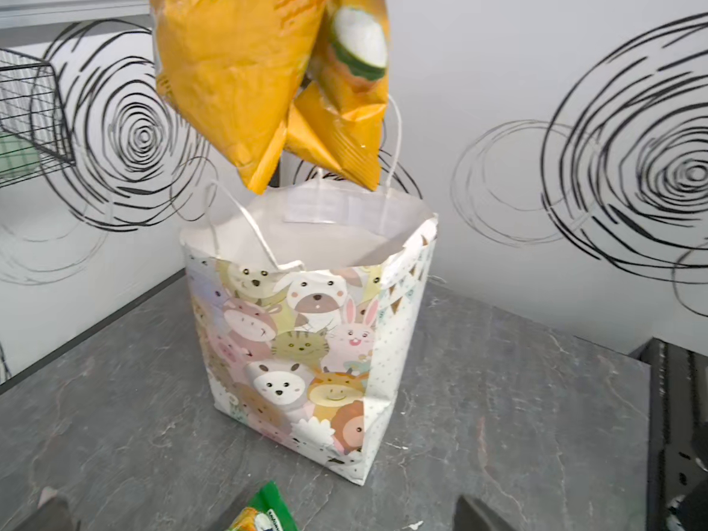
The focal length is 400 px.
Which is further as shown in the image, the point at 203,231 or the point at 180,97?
the point at 203,231

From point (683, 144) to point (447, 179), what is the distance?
28.9cm

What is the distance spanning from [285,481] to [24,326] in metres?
0.441

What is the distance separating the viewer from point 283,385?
1.308 feet

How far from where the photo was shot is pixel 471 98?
70.0 cm

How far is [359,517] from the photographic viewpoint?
0.430 m

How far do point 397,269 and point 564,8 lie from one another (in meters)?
0.468

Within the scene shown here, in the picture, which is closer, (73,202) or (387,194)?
(387,194)

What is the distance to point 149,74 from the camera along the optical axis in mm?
590

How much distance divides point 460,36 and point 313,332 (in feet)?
1.722

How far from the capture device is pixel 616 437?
57.1cm

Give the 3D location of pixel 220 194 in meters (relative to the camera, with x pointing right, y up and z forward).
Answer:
(-0.282, 0.138, 0.810)

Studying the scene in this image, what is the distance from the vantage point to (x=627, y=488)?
0.516 m

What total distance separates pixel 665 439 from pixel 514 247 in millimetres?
313

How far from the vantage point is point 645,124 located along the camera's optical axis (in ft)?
2.057

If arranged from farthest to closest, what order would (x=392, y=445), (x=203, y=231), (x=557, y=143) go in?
(x=557, y=143), (x=392, y=445), (x=203, y=231)

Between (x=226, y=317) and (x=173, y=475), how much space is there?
0.204 meters

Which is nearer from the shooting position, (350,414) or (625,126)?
(350,414)

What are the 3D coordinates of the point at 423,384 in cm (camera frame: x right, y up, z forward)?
(9.0, -15.7, 59.3)

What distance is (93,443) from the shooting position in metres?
0.431

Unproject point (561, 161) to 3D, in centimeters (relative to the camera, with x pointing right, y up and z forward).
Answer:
(29.2, 14.1, 68.4)

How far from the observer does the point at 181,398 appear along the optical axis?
505mm

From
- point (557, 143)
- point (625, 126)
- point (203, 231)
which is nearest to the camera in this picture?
point (203, 231)
